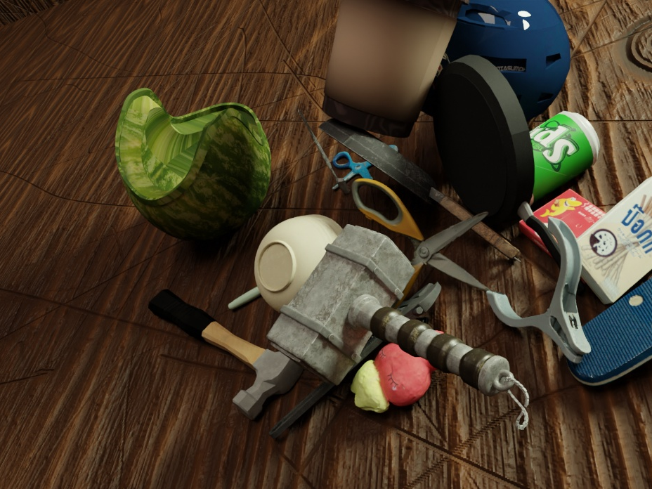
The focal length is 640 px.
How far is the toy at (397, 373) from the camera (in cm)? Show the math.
Endpoints: (396, 344), (362, 410)
Actual size: about 8.6 cm
Size in pixels = sqrt((396 - 362)^2 + (410 - 344)^2) = 74 px
Distance from the camera = focal length * actual size / size in pixels = 640 * 8.6 / 74 = 74.4 cm
